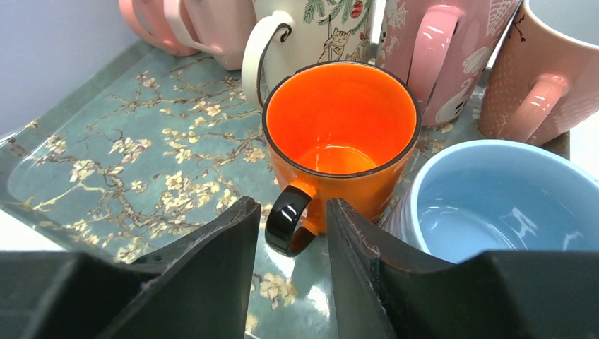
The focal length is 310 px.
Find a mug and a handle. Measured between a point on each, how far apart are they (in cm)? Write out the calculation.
Mug: at (342, 114), depth ≈ 21.9 cm
Handle: at (552, 85), depth ≈ 17.6 cm
Gap across the image ≈ 11.7 cm
Depth gap = 21.9 − 17.6 = 4.3 cm
Straight-line distance = √(gap across the image² + depth gap²) = √(11.7² + 4.3²) = 12.5 cm
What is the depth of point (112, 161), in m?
0.274
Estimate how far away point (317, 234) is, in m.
0.200
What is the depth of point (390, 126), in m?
0.195
